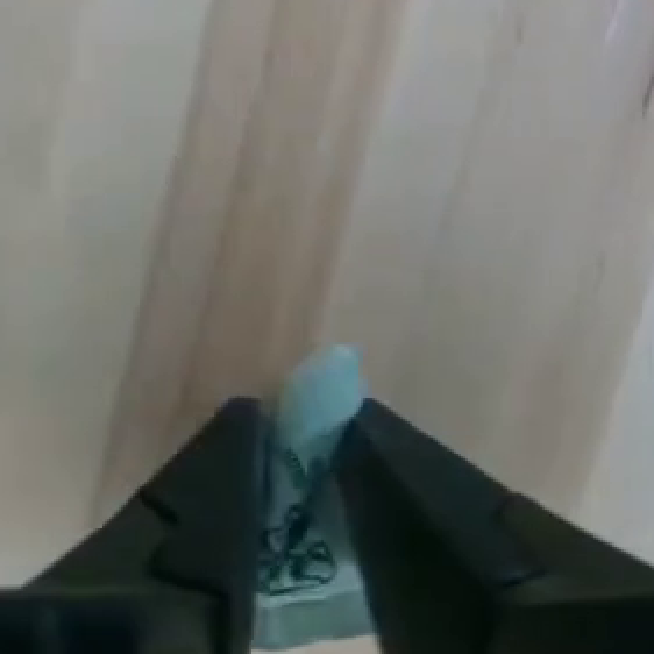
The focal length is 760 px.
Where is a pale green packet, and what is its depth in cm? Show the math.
Pixel: (310, 585)
Endpoints: (311, 357), (311, 641)
Span in pixels = 641 - 357 = 284 px
Actual span ≈ 3.8 cm
Depth = focal length * actual span / span in pixels = 760 * 3.8 / 284 = 10.2 cm
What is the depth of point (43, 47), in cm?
10.6
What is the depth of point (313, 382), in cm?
10.5
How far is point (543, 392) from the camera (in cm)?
10.7
